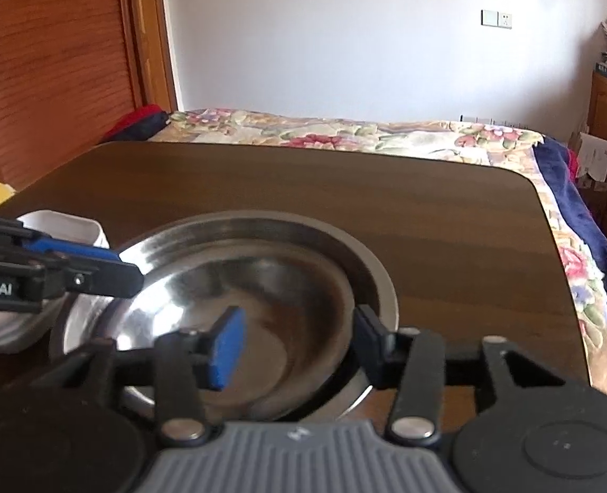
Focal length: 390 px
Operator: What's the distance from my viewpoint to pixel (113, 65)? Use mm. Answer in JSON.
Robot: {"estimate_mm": 1163}
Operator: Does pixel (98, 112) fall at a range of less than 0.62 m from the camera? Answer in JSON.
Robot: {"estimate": false}
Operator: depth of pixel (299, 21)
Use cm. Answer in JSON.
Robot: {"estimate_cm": 188.2}
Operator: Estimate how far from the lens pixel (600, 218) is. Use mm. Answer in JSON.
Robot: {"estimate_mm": 1458}
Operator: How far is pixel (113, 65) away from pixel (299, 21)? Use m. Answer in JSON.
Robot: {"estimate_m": 1.136}
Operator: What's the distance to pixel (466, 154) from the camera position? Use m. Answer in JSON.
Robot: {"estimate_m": 1.117}
